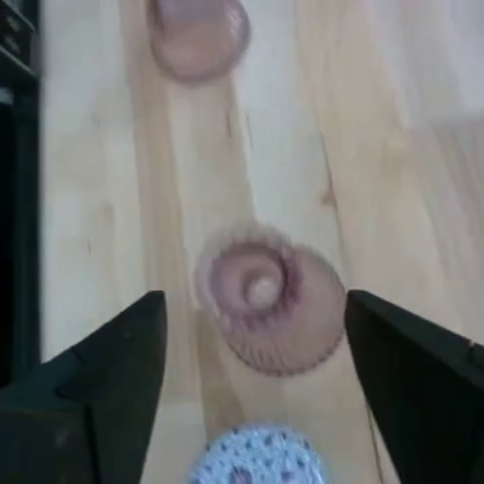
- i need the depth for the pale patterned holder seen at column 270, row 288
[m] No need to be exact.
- Around 0.23m.
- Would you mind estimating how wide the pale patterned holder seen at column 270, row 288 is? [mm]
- Probably around 89mm.
